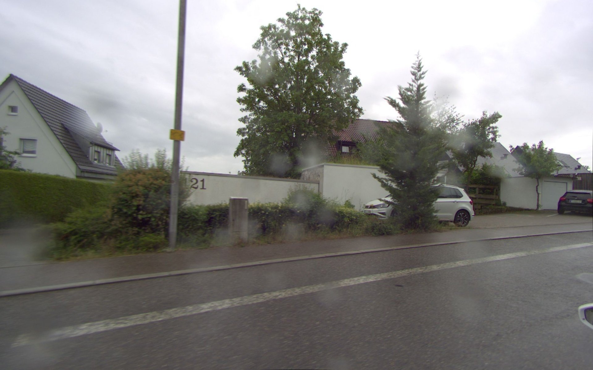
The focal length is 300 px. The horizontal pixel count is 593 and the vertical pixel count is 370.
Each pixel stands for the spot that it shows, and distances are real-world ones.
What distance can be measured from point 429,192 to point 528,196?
1643 centimetres

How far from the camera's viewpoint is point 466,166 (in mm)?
22448

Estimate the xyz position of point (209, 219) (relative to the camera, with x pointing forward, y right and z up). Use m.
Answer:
(7.38, -2.17, -0.75)

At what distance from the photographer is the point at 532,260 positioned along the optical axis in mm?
6357

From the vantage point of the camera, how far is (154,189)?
250 inches

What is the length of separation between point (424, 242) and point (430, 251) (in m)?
1.00

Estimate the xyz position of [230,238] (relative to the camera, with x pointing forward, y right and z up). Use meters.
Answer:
(6.86, -1.55, -1.11)

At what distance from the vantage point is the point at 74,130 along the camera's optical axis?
2311cm

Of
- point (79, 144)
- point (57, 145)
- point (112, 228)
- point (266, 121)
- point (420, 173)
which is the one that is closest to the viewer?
point (112, 228)

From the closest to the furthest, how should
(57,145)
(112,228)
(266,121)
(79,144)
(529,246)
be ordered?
(112,228)
(529,246)
(266,121)
(57,145)
(79,144)

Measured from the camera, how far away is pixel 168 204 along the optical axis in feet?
21.0

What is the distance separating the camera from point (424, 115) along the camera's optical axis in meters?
9.85

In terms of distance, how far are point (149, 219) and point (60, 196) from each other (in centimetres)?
1189

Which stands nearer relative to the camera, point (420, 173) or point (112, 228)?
point (112, 228)

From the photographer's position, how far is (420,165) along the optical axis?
908cm

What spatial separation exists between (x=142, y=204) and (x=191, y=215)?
996 millimetres

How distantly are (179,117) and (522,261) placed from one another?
7616 mm

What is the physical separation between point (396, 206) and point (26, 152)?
974 inches

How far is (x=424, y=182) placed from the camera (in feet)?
30.7

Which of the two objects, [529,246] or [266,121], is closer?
[529,246]

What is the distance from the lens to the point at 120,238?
6.19 m

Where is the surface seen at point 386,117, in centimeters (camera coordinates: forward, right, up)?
(1005, 291, 222)

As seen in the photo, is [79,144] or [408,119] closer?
[408,119]
